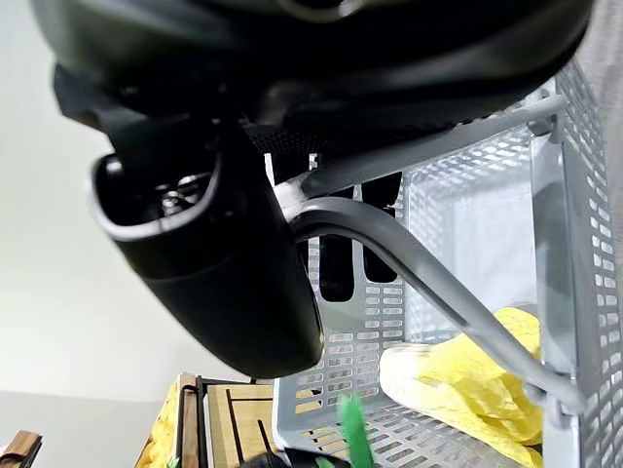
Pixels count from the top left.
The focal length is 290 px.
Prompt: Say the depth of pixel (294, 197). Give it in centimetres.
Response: Depth: 9.4 centimetres.

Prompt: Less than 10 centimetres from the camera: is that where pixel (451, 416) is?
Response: no

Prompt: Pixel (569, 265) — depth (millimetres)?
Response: Around 135 millimetres.

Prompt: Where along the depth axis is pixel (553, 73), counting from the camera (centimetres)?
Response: Approximately 5.5 centimetres.

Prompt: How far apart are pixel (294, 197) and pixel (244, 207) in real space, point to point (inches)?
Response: Somewhere around 1.5 inches.

